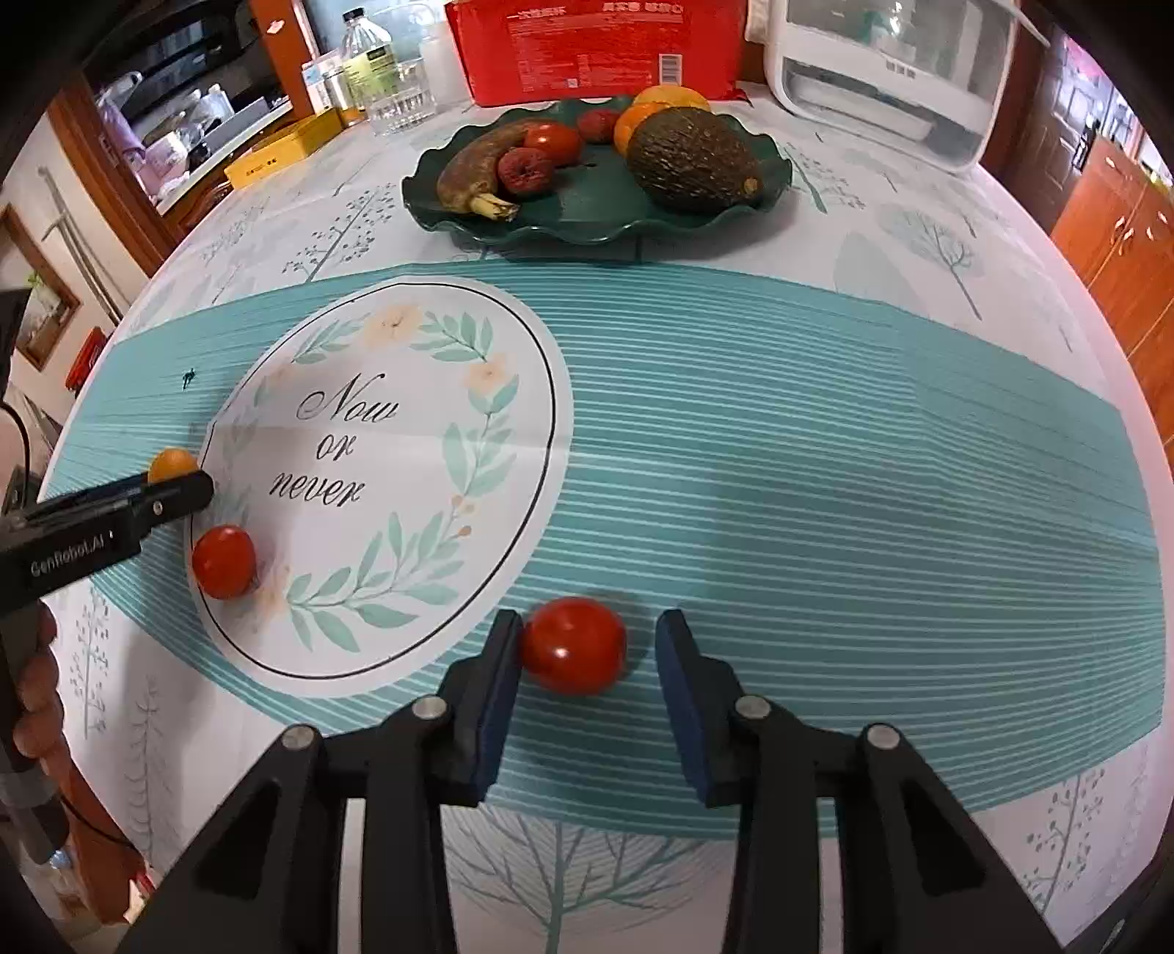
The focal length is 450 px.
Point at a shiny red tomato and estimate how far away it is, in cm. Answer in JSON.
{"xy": [574, 644], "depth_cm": 10.7}
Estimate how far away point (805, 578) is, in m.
0.129
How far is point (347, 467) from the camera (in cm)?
15.8
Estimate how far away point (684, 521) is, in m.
0.140
